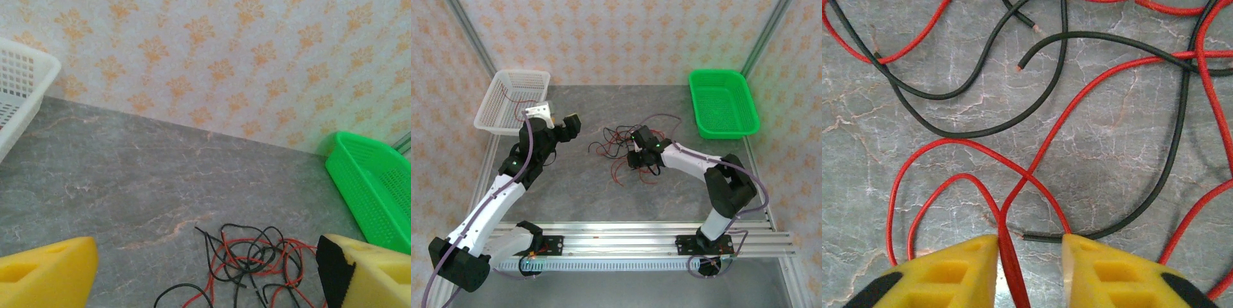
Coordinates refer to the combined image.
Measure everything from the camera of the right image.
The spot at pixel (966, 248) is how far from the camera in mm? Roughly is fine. 79 mm
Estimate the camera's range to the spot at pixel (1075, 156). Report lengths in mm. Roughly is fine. 139 mm
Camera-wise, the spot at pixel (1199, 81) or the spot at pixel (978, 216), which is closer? the spot at pixel (1199, 81)
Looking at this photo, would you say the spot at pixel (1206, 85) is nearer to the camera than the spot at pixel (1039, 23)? yes
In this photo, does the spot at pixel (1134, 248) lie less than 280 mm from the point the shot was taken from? yes
